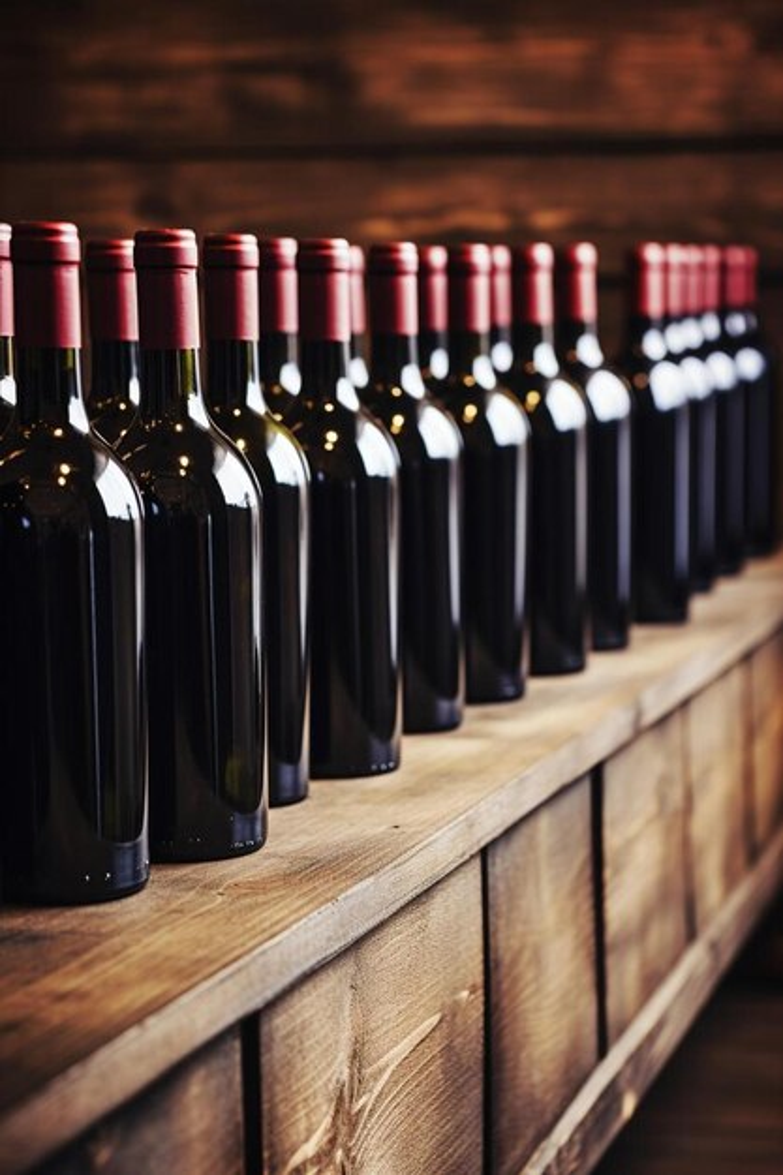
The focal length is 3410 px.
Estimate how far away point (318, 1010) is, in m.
1.592
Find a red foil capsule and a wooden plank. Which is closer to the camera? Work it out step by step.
Red foil capsule: at (46, 284), depth ≈ 155.6 cm
Wooden plank: at (539, 973), depth ≈ 196.8 cm
Depths: 155.6 < 196.8
Closer: red foil capsule
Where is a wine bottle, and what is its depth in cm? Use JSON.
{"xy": [198, 579], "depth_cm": 162.6}
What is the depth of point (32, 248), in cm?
155.4
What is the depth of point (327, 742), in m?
1.867
